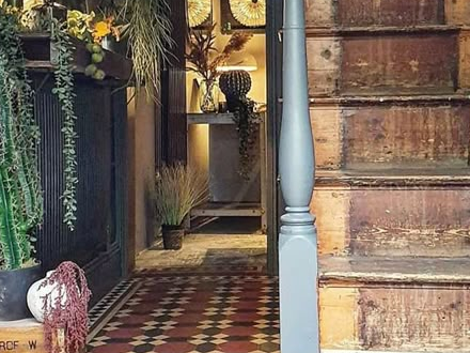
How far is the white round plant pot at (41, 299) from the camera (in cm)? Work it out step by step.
Opposite edges: (54, 270), (37, 321)
Actual size ≈ 17.8 cm
Apparent size = √((54 − 37)² + (321 − 270)²) = 54 px
Focal length ≈ 780 px
Depth = focal length × actual size ÷ apparent size = 780 × 17.8 ÷ 54 = 257.1 cm
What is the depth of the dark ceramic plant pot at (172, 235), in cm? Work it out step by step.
Opposite edges: (172, 224), (172, 250)
Actual size ≈ 19.4 cm
Apparent size = 250 − 224 = 26 px
Depth = focal length × actual size ÷ apparent size = 780 × 19.4 ÷ 26 = 582.0 cm
